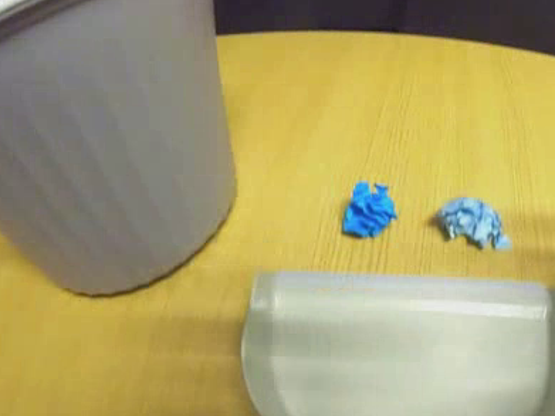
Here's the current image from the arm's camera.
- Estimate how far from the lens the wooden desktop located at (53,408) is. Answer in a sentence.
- Relative to the camera, the wooden desktop located at (53,408) sits at a depth of 27.4cm.
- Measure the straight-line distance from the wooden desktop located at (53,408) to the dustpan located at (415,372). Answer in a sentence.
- The vector from the wooden desktop located at (53,408) to the dustpan located at (415,372) has a length of 25.7cm.
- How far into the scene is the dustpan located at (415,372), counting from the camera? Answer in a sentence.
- From the lens, the dustpan located at (415,372) is about 23.6cm away.
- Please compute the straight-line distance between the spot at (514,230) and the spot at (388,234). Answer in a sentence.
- The actual distance between the spot at (514,230) and the spot at (388,234) is close to 9.8cm.
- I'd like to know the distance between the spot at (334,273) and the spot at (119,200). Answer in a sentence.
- The segment joining the spot at (334,273) and the spot at (119,200) has a length of 14.3cm.
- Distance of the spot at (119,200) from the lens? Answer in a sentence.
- Relative to the camera, the spot at (119,200) sits at a depth of 26.3cm.
